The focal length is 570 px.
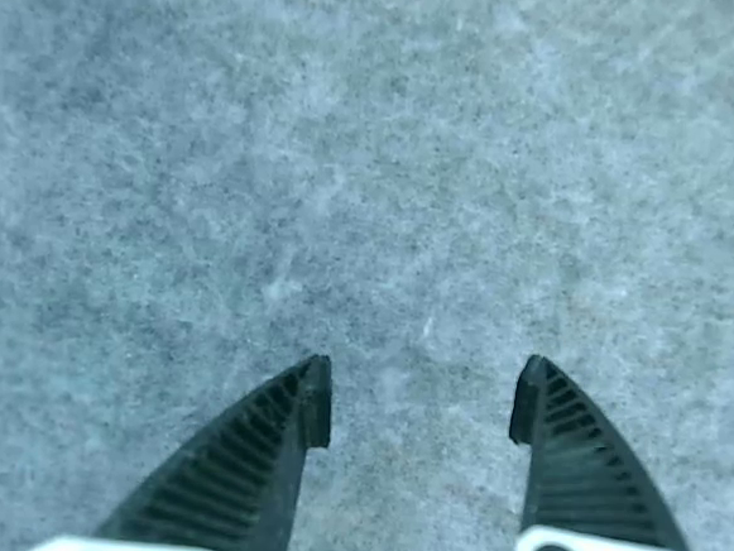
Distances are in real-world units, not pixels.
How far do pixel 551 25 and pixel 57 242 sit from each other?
0.132 metres

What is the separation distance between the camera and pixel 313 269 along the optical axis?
0.138 metres

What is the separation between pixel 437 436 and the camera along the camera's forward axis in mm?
135

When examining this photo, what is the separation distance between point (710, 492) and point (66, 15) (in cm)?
19.5

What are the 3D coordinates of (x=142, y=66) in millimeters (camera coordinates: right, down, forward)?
(-56, -52, 142)

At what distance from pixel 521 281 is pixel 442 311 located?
20 mm

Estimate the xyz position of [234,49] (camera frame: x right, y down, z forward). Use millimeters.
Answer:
(-33, -56, 142)

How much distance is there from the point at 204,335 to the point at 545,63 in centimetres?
10.6

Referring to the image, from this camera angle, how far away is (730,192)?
5.36 inches

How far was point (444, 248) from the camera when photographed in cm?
13.7

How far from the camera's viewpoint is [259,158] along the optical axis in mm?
140

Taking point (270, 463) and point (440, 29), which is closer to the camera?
point (270, 463)

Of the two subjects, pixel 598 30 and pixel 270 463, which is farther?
pixel 598 30

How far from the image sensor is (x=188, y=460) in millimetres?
91

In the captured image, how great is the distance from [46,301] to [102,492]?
1.86 inches

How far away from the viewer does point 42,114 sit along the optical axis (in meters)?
0.142

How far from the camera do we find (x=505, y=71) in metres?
0.140

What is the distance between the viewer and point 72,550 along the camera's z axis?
0.073 meters

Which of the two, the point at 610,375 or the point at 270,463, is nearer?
the point at 270,463

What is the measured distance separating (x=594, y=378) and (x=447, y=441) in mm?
38

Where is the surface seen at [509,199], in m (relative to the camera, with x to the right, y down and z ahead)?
(0.034, -0.018, 0.137)
